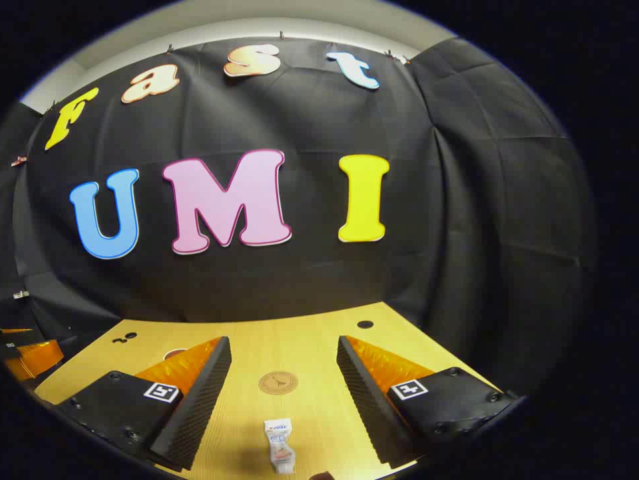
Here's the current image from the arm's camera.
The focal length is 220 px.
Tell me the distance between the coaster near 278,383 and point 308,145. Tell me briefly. ~0.742 m
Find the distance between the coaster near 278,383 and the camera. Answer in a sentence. The camera is 0.387 m from the coaster near 278,383.
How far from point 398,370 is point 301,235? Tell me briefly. About 0.581 m, straight-line.
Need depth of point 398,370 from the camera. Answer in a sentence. The depth is 0.090 m.
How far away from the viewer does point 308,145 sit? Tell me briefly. About 0.604 m from the camera.
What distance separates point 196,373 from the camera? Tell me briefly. Roughly 0.076 m.
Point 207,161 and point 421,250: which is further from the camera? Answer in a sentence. Point 421,250 is more distant.
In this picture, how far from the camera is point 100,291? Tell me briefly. 0.472 m from the camera.
